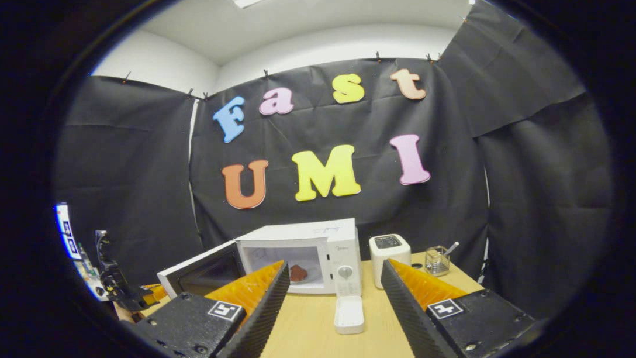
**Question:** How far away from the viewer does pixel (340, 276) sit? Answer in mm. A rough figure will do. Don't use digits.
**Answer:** four hundred seventy-four millimetres

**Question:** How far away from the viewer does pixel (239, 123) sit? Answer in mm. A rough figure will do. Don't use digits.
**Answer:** one thousand one hundred sixty-one millimetres

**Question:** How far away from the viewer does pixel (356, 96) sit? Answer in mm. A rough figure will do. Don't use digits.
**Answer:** one thousand seventy millimetres

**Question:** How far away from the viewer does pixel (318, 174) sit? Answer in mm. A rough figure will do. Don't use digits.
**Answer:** one thousand fifty-five millimetres

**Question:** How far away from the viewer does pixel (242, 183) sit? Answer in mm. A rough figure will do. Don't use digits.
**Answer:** one thousand one hundred two millimetres

